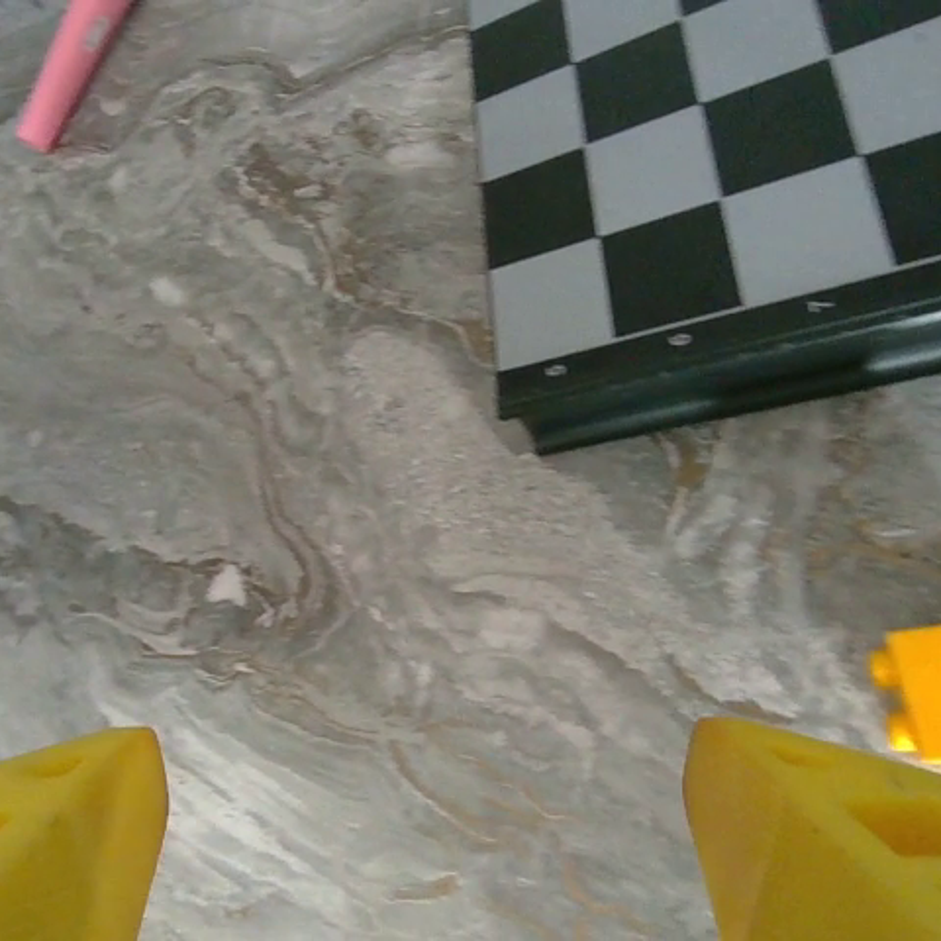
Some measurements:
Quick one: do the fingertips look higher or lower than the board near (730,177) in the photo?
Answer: lower
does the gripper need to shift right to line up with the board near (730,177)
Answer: yes
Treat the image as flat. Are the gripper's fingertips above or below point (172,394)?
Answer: below
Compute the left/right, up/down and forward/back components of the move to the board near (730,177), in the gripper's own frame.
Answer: 10.0 cm to the right, 5.3 cm up, 19.0 cm forward
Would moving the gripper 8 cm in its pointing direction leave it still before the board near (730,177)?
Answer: yes
